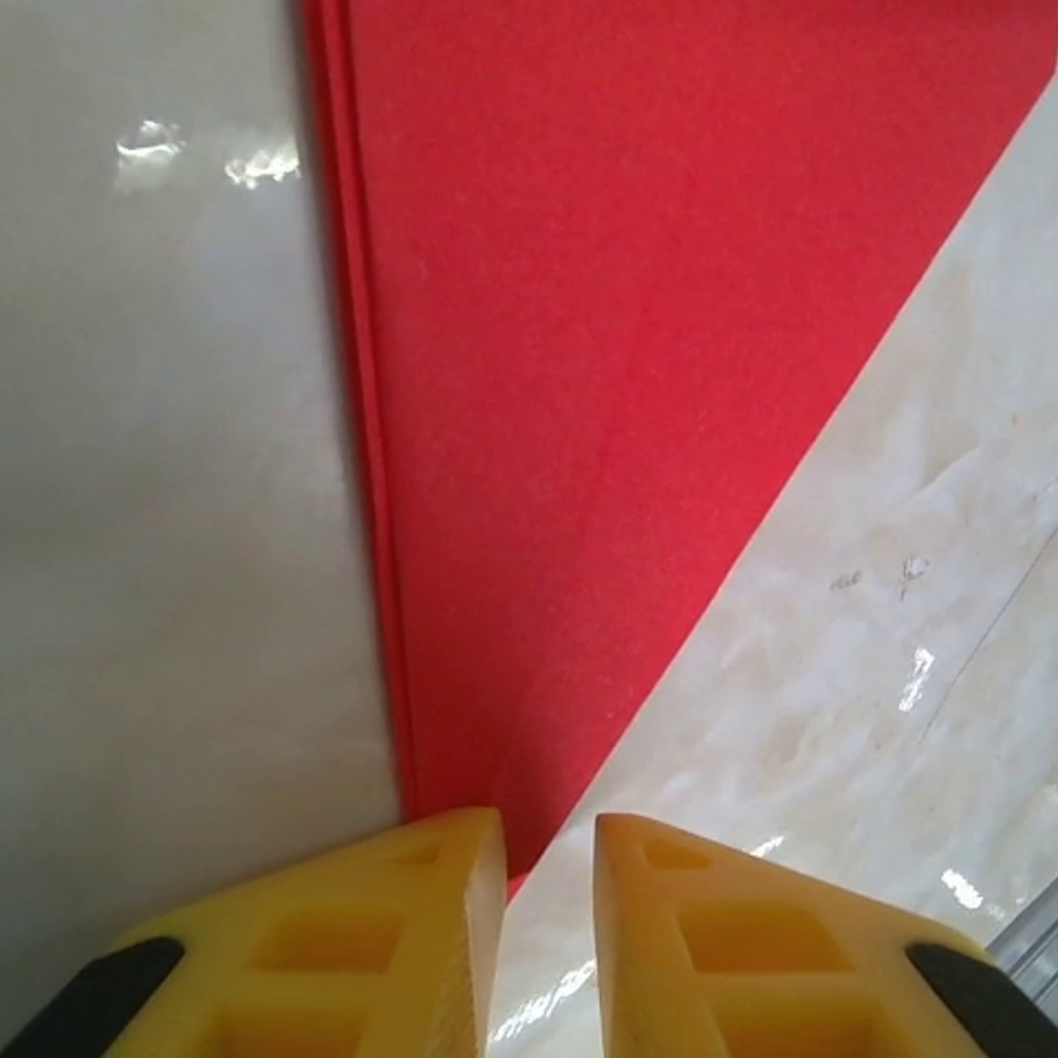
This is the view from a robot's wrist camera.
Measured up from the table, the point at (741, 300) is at 0.00 m.
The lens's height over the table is 0.06 m.
